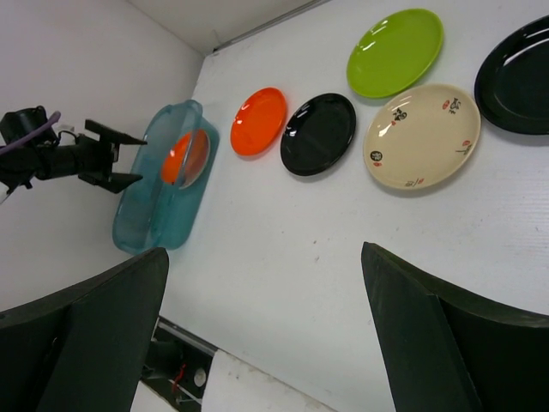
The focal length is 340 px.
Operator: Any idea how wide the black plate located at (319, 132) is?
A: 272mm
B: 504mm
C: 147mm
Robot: C
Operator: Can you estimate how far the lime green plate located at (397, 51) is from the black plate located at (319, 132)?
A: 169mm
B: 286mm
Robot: A
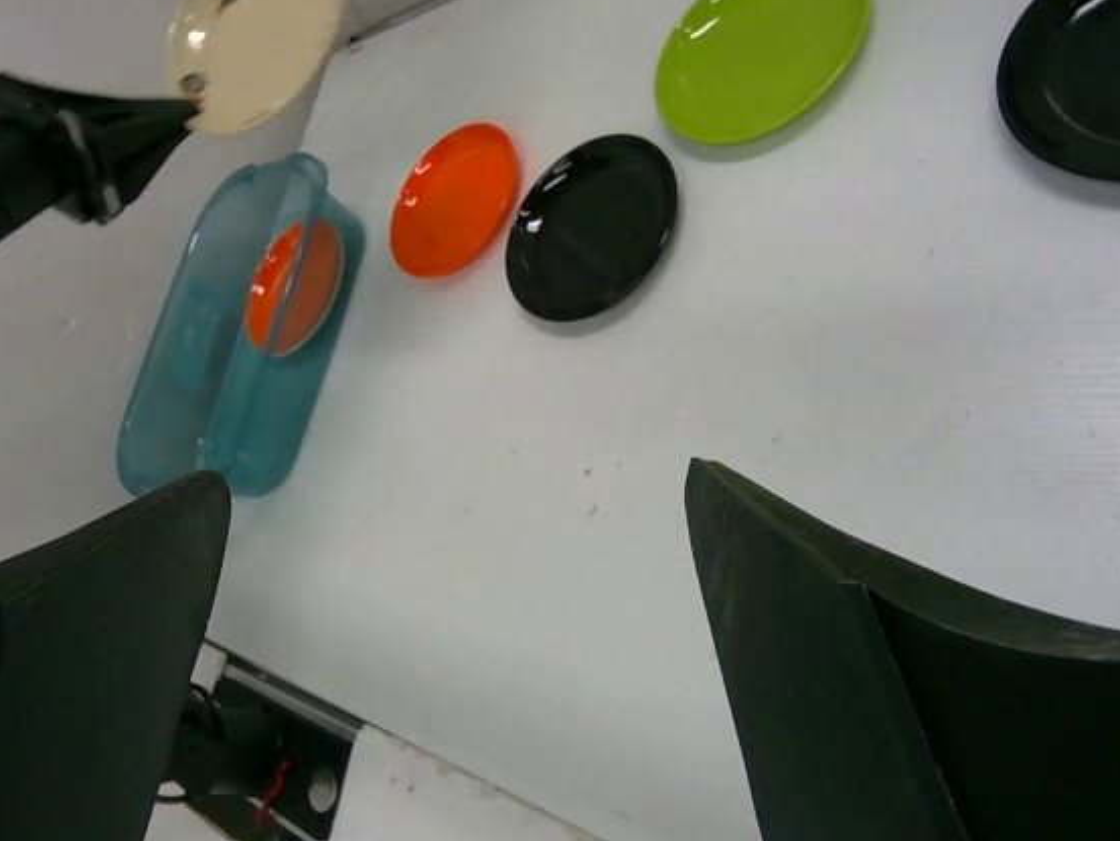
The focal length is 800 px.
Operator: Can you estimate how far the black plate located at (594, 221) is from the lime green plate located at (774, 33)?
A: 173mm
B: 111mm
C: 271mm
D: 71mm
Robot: A
